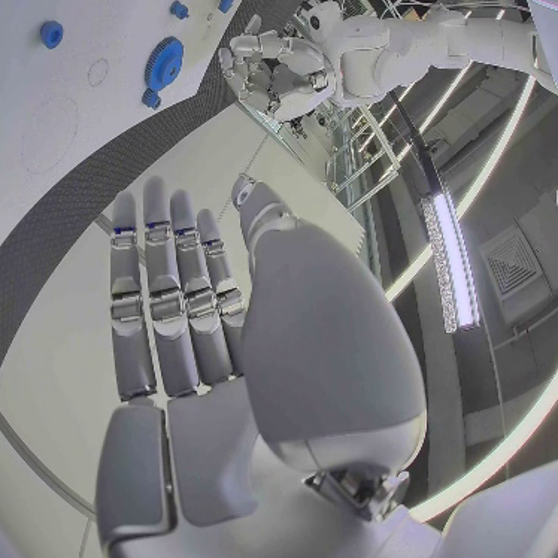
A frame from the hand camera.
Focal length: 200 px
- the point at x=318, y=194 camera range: 150 cm
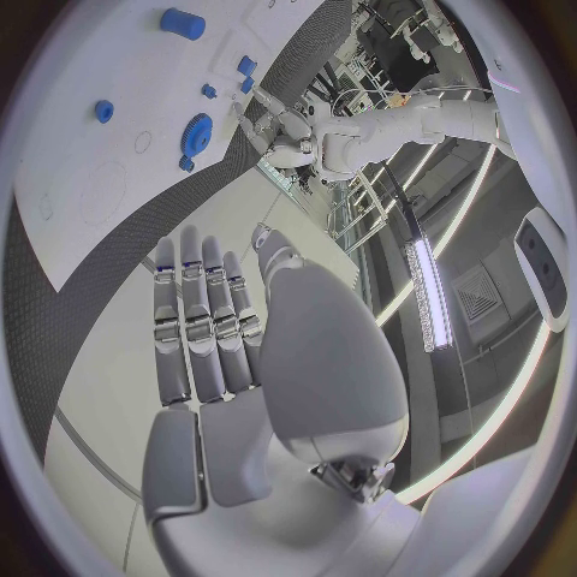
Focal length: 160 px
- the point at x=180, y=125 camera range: 16 cm
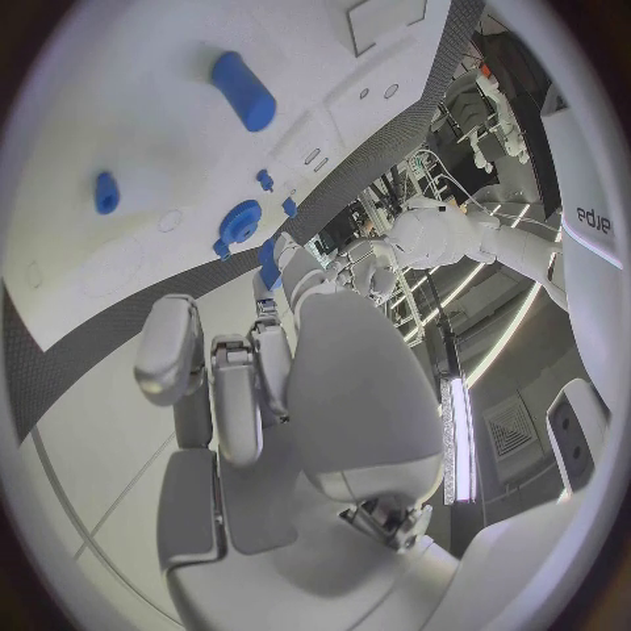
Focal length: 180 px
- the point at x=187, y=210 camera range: 13 cm
